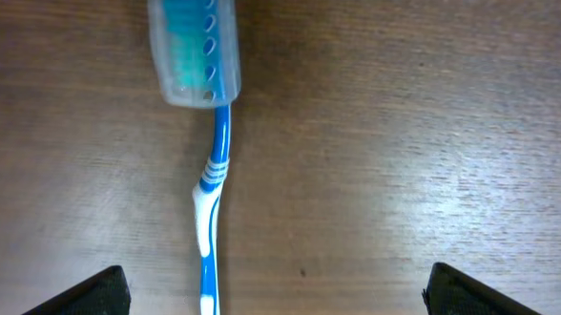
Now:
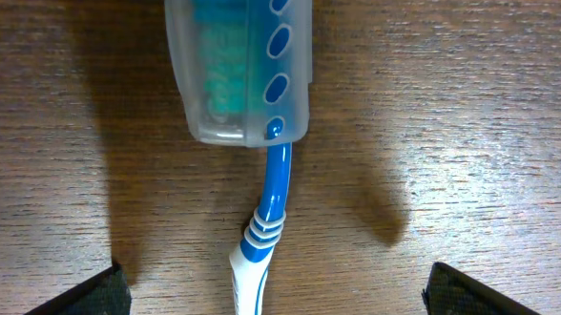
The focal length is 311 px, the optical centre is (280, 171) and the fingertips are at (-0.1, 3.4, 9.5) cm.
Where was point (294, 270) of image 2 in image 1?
[244, 211]
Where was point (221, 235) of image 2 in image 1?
[189, 177]
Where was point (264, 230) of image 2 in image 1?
[214, 170]
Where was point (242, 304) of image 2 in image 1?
[200, 227]
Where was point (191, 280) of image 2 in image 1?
[167, 211]
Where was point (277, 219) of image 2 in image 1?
[223, 161]
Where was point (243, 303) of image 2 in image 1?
[201, 226]
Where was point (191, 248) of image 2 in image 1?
[167, 186]
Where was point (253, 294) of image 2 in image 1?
[207, 218]
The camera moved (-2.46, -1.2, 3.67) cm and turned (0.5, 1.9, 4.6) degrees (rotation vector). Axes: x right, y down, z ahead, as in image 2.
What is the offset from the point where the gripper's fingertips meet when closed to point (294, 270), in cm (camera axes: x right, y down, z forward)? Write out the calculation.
Match in image 1: (244, 211)
Lens distortion: small
Without the rotation = (244, 211) rotated by (-0.5, -1.9, -4.6) degrees = (237, 217)
Parallax in x = 237 − 294 = -57 px
Pixels from centre = 237 − 280 = -43 px
Depth = (focal length × move right − pixels from centre × move ahead) / parallax = (311 × (-2.46) − (-43) × 3.67) / (-57) = (-765.06 − (-157.81)) / (-57) = -607.25 / (-57) = 10.7 cm
Right of the camera = (x − centre x) × depth / focal length = (294 − 280) × 10.7 / 311 = 0.5 cm
Down from the camera = (y − centre y) × depth / focal length = (270 − 171) × 10.7 / 311 = 3.4 cm
Offset = (right, down, depth) − fingertips = (0.5, 3.4, 10.7) − (-0.1, 3.4, 9.5) = (0.6, 0.0, 1.2) cm
Between the fingers? maybe
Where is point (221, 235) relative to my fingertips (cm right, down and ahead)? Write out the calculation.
Match in image 1: (189, 177)
Lens distortion: small
Without the rotation = (189, 177) rotated by (-0.5, -1.9, -4.6) degrees = (179, 188)
Parallax in y = 188 − 235 = -47 px
Pixels from centre = 188 − 171 = 17 px
Depth = (focal length × move down − pixels from centre × move ahead) / parallax = (311 × (-1.2) − 17 × 3.67) / (-47) = (-373.2 − 62.39) / (-47) = -435.59 / (-47) = 9.3 cm
Right of the camera = (x − centre x) × depth / focal length = (221 − 280) × 9.3 / 311 = -1.8 cm
Down from the camera = (y − centre y) × depth / focal length = (235 − 171) × 9.3 / 311 = 1.9 cm
Offset = (right, down, depth) − fingertips = (-1.8, 1.9, 9.3) − (-0.1, 3.4, 9.5) = (-1.7, -1.5, -0.2) cm
Between the fingers? maybe
